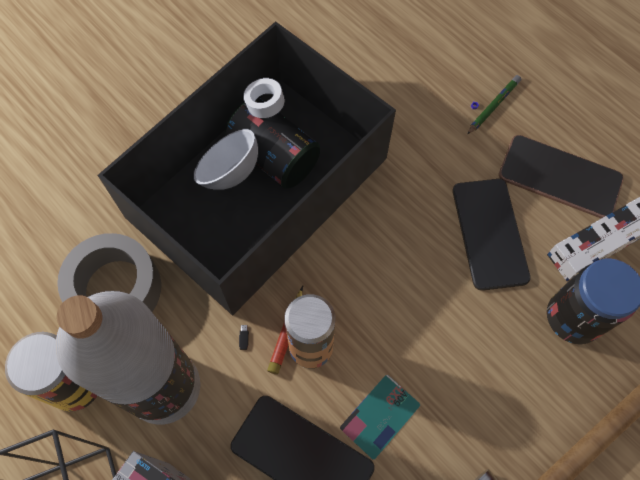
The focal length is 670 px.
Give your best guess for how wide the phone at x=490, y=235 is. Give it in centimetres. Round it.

7 centimeters.

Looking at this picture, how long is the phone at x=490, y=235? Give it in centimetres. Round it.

15 centimeters.

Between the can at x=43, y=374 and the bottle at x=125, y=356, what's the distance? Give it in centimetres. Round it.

18 centimeters.

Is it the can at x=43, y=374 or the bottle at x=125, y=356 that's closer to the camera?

The bottle.

